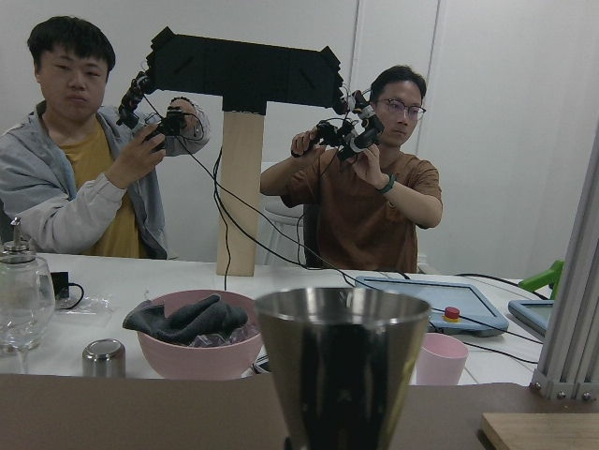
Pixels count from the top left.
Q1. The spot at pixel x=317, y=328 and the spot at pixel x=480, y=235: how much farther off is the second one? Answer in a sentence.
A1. The depth of the spot at pixel x=480, y=235 exceeds that of the spot at pixel x=317, y=328 by 2.42m.

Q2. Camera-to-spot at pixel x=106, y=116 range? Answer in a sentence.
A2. The photo places the spot at pixel x=106, y=116 at a depth of 1.26m.

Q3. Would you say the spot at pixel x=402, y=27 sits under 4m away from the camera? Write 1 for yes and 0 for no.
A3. 1

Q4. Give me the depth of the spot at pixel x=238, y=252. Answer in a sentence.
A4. Relative to the camera, the spot at pixel x=238, y=252 sits at a depth of 1.07m.

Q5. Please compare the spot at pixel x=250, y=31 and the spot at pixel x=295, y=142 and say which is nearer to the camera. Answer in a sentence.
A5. The nearer to the camera, of the spot at pixel x=250, y=31 and the spot at pixel x=295, y=142, is the spot at pixel x=295, y=142.

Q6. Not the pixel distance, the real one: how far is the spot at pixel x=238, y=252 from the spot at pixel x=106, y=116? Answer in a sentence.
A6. The 3D distance between the spot at pixel x=238, y=252 and the spot at pixel x=106, y=116 comes to 0.59m.

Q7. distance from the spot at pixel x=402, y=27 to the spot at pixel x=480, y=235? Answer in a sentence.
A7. Measured in 3D, the distance from the spot at pixel x=402, y=27 to the spot at pixel x=480, y=235 is 1.28m.

